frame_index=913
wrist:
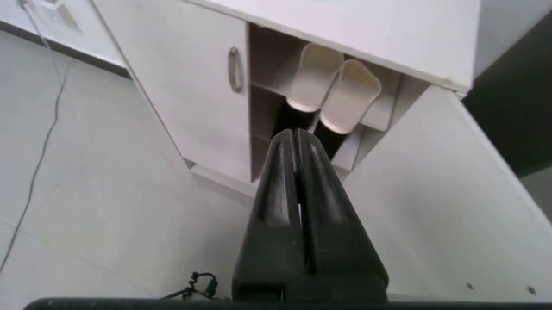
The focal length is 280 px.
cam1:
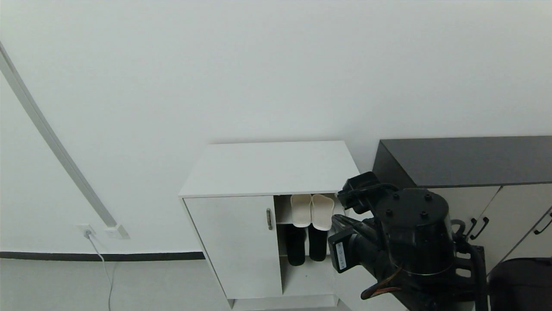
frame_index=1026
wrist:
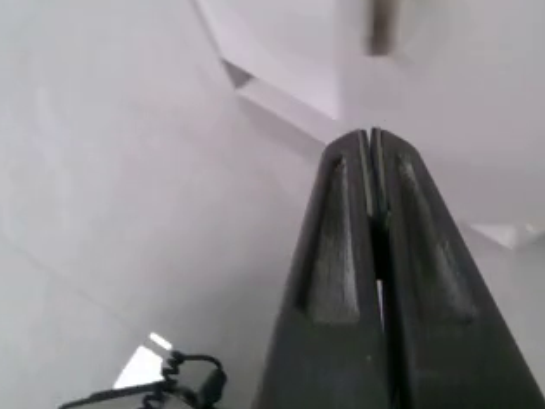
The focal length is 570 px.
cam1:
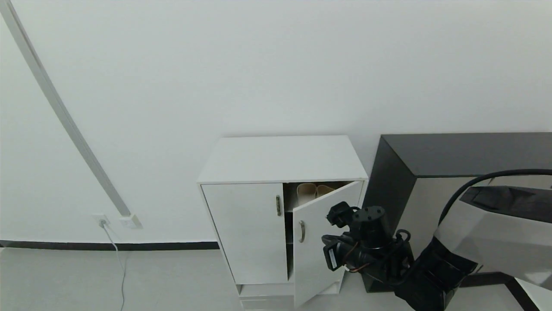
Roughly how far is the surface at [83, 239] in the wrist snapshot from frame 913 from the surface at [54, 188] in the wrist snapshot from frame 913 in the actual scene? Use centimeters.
25.1 centimetres
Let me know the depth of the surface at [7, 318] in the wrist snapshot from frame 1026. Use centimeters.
102.8 centimetres
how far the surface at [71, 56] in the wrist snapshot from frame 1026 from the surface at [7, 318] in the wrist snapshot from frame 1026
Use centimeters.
48.1 centimetres
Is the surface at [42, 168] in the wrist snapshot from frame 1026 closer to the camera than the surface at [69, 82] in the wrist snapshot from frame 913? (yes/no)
yes
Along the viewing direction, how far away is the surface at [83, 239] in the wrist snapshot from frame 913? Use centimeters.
102.1 centimetres
